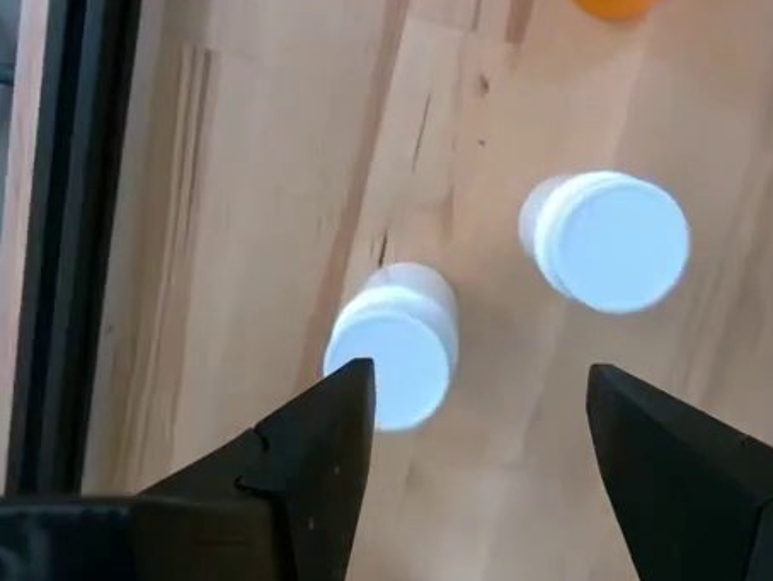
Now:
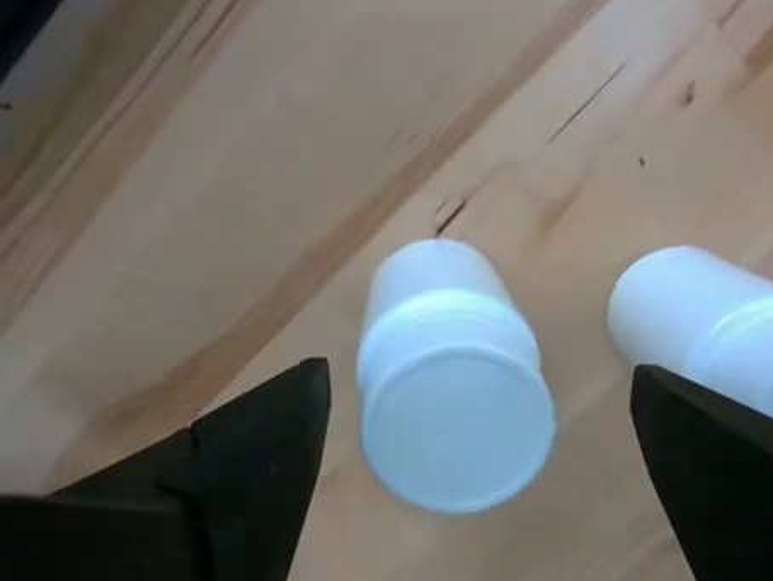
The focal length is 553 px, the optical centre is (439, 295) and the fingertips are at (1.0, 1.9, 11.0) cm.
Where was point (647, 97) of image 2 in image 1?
[460, 102]
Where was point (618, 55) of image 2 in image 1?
[423, 90]
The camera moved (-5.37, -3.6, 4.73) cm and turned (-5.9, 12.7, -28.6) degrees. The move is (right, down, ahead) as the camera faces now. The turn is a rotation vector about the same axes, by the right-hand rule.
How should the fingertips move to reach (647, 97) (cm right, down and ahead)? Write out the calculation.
In image 1: (460, 102)
Lens distortion: small
With the camera's turn undone = (460, 102) rotated by (5.9, -12.7, 28.6) degrees = (448, 43)
Parallax in x = 448 - 647 = -199 px
Pixels from centre = 448 - 439 = 9 px
Depth = (focal length * move right - pixels from centre * move ahead) / parallax = (553 * (-5.37) - 9 * 4.73) / (-199) = (-2969.61 - 42.57) / (-199) = -3012.18 / (-199) = 15.1 cm
Right of the camera = (x - centre x) * depth / focal length = (647 - 439) * 15.1 / 553 = 5.7 cm
Down from the camera = (y - centre y) * depth / focal length = (97 - 295) * 15.1 / 553 = -5.4 cm
From the fingertips = (right, down, depth) - fingertips = (5.7, -5.4, 15.1) - (1.0, 1.9, 11.0) = (4.7, -7.3, 4.1) cm
Between the fingers? no
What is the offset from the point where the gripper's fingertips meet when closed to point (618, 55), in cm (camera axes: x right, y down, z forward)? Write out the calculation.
In image 1: (423, 90)
Lens distortion: small
With the camera's turn undone = (423, 90) rotated by (5.9, -12.7, 28.6) degrees = (421, 10)
Parallax in x = 421 - 618 = -197 px
Pixels from centre = 421 - 439 = -18 px
Depth = (focal length * move right - pixels from centre * move ahead) / parallax = (553 * (-5.37) - (-18) * 4.73) / (-197) = (-2969.61 - (-85.14)) / (-197) = -2884.47 / (-197) = 14.6 cm
Right of the camera = (x - centre x) * depth / focal length = (618 - 439) * 14.6 / 553 = 4.7 cm
Down from the camera = (y - centre y) * depth / focal length = (55 - 295) * 14.6 / 553 = -6.3 cm
From the fingertips = (right, down, depth) - fingertips = (4.7, -6.3, 14.6) - (1.0, 1.9, 11.0) = (3.7, -8.2, 3.6) cm
Between the fingers? no
